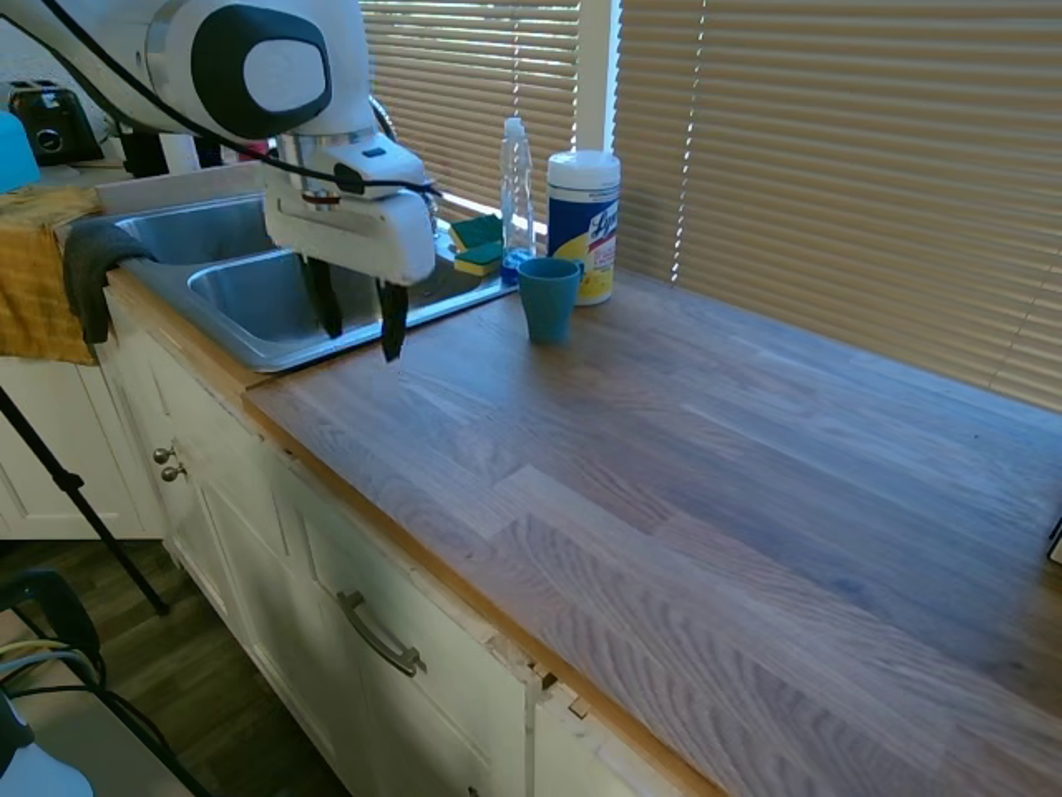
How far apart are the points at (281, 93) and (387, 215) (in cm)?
11.7
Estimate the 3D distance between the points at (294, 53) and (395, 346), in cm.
27.3
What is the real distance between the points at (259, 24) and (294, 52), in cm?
2.8
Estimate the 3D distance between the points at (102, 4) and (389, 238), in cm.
24.9
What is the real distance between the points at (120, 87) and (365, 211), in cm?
18.8
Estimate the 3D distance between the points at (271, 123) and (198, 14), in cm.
7.4
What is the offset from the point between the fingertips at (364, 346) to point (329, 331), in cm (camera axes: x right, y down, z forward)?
-3.9, -1.6, 0.7
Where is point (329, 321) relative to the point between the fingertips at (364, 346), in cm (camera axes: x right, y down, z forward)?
-3.7, -2.6, 0.3
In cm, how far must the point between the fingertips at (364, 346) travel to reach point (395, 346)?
5.2
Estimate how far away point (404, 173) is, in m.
0.544
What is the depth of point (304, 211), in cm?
61.8
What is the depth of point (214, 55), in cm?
42.5
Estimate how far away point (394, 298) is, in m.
0.616
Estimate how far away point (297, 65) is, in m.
0.462
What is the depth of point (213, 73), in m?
0.428
